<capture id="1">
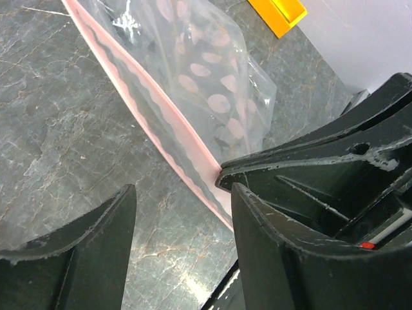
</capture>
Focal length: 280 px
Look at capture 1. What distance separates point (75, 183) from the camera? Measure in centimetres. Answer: 29.7 cm
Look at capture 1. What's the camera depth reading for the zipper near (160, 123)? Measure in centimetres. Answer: 16.7 cm
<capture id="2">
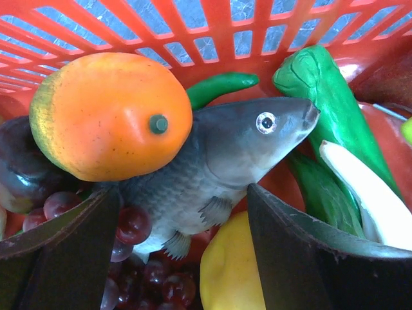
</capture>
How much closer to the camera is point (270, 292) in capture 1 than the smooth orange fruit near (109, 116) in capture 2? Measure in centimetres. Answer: 2.1 cm
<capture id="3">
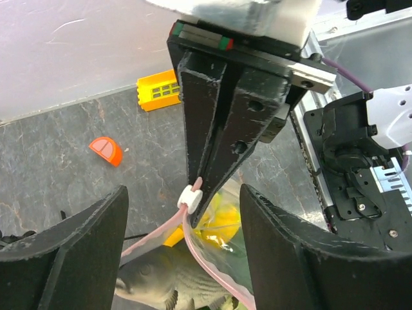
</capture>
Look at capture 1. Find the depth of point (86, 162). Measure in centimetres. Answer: 30.7 cm
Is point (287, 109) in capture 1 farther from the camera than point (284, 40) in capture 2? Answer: yep
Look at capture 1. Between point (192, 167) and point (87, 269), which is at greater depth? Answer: point (192, 167)
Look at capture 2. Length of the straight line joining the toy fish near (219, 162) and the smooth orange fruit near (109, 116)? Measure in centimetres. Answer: 5.8 cm
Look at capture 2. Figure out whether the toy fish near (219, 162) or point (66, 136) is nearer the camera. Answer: point (66, 136)
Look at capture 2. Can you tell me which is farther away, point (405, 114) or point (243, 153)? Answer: point (405, 114)
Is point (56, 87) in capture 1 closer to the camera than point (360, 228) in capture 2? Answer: nope
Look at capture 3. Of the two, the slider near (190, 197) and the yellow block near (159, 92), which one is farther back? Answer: the yellow block
